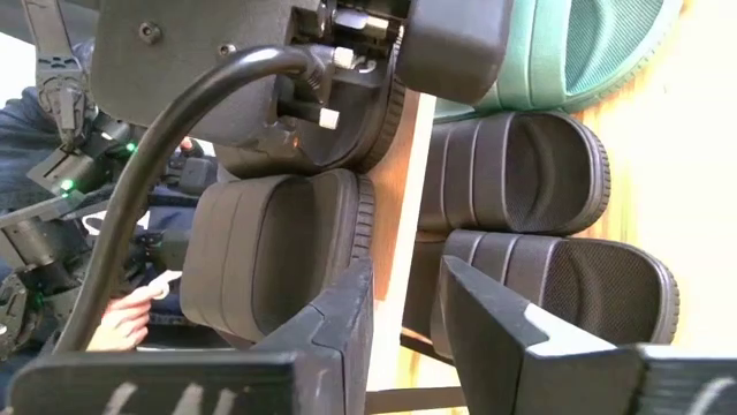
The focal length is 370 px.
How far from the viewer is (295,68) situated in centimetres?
8.9

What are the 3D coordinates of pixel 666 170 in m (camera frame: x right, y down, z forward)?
(0.181, -0.024, 0.229)

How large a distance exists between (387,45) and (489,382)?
0.424 feet

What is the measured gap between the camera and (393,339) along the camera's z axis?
189 millimetres

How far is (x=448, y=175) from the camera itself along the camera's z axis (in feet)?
0.977

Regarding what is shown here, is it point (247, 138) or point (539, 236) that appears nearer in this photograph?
point (247, 138)

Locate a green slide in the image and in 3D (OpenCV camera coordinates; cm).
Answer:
(576,46), at (14.5, -11.7, 26.7)

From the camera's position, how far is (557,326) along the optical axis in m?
0.065

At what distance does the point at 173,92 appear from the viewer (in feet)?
0.303

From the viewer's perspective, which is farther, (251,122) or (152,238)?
(152,238)

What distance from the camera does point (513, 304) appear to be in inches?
2.93

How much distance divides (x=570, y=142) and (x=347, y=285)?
0.230 m

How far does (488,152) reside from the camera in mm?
277

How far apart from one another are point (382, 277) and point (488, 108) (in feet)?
0.607

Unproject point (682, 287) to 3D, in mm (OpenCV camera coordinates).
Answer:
(175, 45, 211)

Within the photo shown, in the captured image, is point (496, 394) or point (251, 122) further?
point (251, 122)

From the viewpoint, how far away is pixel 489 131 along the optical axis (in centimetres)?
28.4

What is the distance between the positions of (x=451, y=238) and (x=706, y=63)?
189 millimetres
